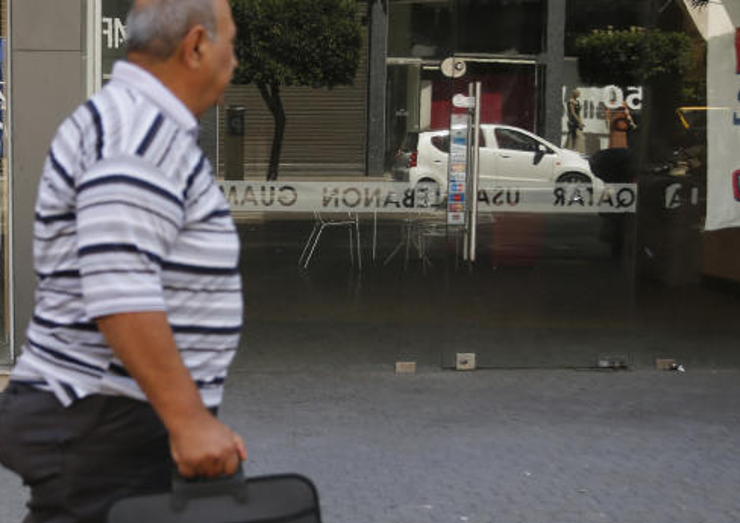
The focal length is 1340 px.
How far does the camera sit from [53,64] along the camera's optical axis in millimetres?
7710

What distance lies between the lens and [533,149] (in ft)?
29.6

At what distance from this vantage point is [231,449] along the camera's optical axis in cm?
286

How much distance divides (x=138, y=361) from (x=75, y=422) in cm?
33

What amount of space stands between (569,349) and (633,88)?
5.82 feet

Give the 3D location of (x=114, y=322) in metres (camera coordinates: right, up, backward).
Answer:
(-0.52, -0.12, -2.70)

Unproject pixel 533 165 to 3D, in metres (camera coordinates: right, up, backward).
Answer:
(1.06, 0.63, -9.04)

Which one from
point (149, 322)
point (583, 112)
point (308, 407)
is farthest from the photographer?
point (583, 112)

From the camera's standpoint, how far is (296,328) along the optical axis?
9.28m

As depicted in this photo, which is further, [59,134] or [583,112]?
[583,112]

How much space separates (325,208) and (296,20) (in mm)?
1224

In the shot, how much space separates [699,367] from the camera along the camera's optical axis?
362 inches

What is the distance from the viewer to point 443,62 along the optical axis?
8.81 meters

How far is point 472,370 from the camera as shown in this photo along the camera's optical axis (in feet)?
29.1

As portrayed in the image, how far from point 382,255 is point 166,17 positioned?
6110 mm

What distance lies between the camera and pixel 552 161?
9083 millimetres

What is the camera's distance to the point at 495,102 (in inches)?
351

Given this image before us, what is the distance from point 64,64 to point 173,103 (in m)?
5.04

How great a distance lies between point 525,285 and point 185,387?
6599 mm

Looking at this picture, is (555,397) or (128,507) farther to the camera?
(555,397)

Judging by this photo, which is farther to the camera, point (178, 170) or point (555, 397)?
point (555, 397)

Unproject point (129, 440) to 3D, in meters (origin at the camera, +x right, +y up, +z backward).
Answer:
(-0.54, -0.40, -2.97)

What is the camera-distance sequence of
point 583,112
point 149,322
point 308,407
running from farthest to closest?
point 583,112, point 308,407, point 149,322
